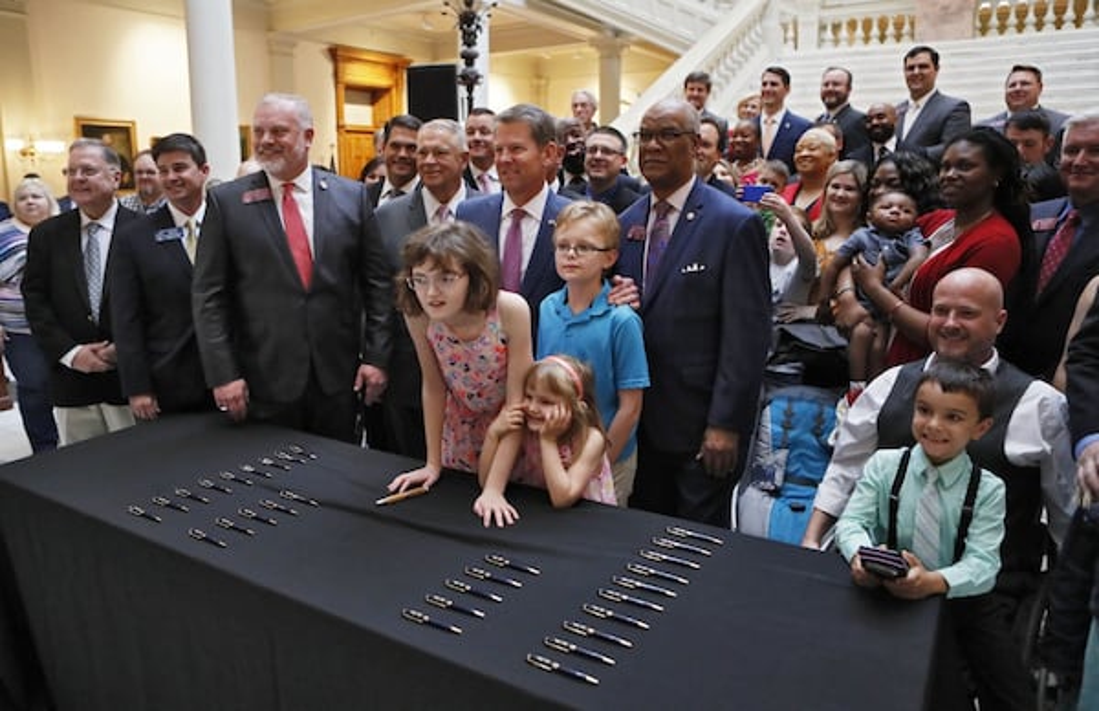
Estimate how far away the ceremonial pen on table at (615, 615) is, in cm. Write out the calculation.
Opposite edges: (581, 607), (650, 625)
Real size ~ 12.9 cm
Apparent size = sqrt((650 - 581)**2 + (625 - 607)**2) = 71 px
Focal length ~ 790 px
Depth = focal length * real size / apparent size = 790 * 12.9 / 71 = 143.5 cm
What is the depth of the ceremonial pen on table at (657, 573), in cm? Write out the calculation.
Opposite edges: (626, 565), (689, 583)
Real size ~ 13.0 cm
Apparent size = sqrt((689 - 626)**2 + (583 - 565)**2) = 66 px
Depth = focal length * real size / apparent size = 790 * 13.0 / 66 = 155.6 cm
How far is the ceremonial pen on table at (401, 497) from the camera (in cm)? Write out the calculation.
Opposite edges: (374, 503), (428, 488)
Real size ~ 13.7 cm
Apparent size = sqrt((428 - 374)**2 + (503 - 488)**2) = 56 px
Depth = focal length * real size / apparent size = 790 * 13.7 / 56 = 193.3 cm
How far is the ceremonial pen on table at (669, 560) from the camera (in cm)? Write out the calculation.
Opposite edges: (638, 552), (700, 566)
Real size ~ 13.2 cm
Apparent size = sqrt((700 - 638)**2 + (566 - 552)**2) = 64 px
Depth = focal length * real size / apparent size = 790 * 13.2 / 64 = 162.9 cm
